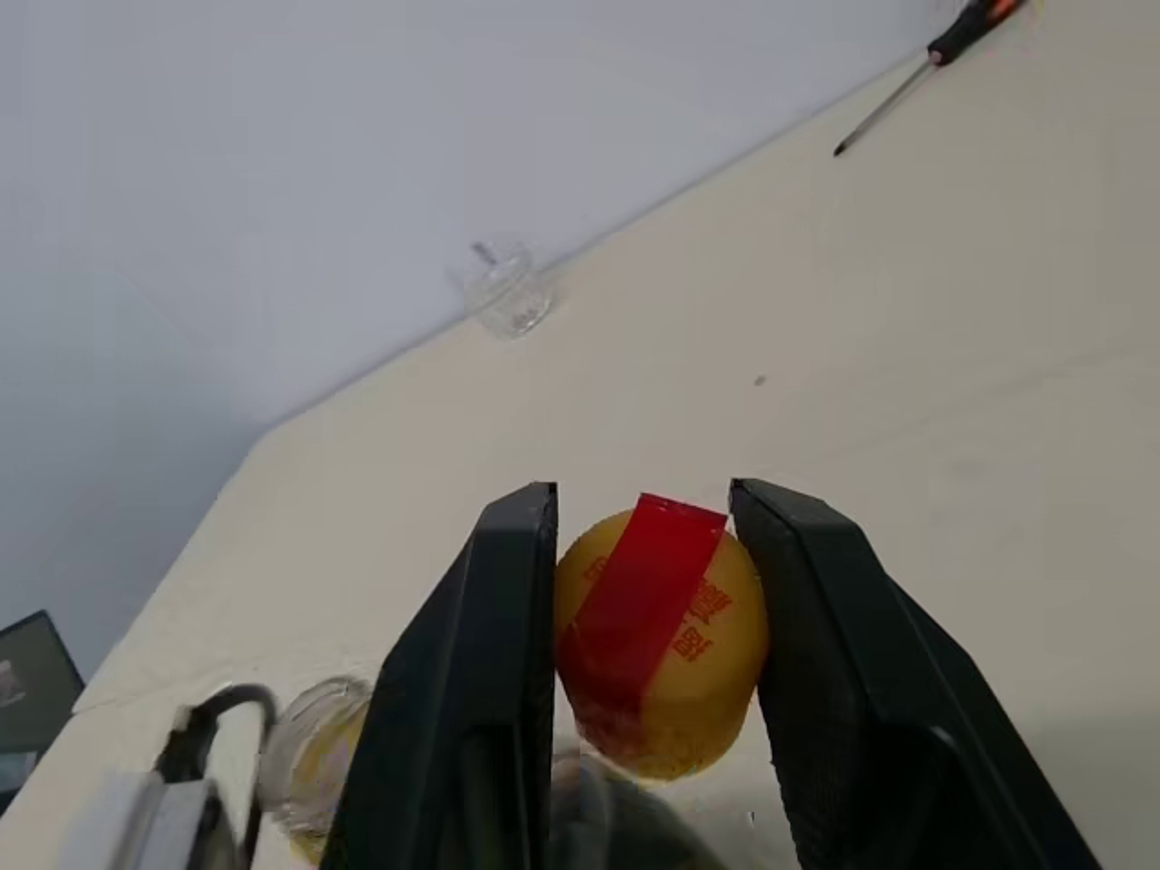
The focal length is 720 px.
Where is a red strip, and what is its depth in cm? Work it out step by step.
Location: (613, 644)
Edge pixels: (588, 702), (680, 504)
Apparent span = √((680 − 588)² + (702 − 504)²) = 218 px
Physical span ≈ 2.5 cm
Distance = focal length × physical span / apparent span = 720 × 2.5 / 218 = 8.3 cm
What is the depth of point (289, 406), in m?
0.82
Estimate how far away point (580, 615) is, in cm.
7.9
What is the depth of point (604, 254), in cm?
60.0
